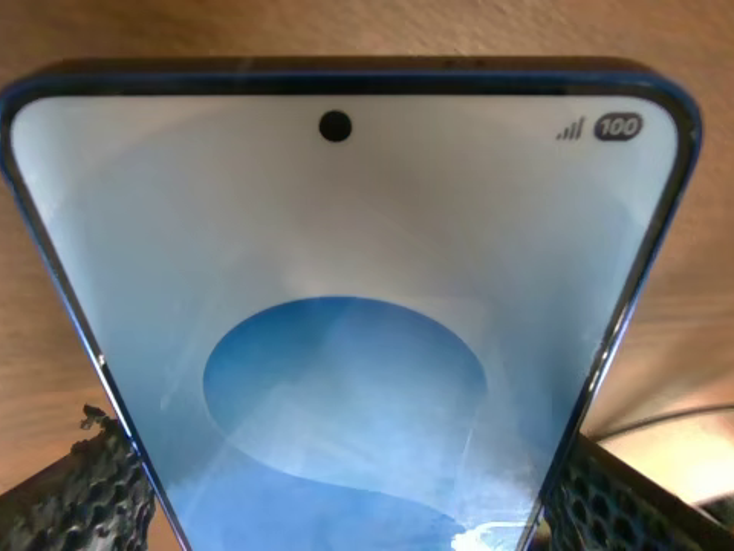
### What's the distance from my viewpoint to pixel (x=523, y=456), in mm?
84 millimeters

### How far away from the viewer does pixel (x=3, y=380) sit, in mm?
139 millimeters

### What is the depth value of pixel (x=75, y=421), in mm?
160 millimeters

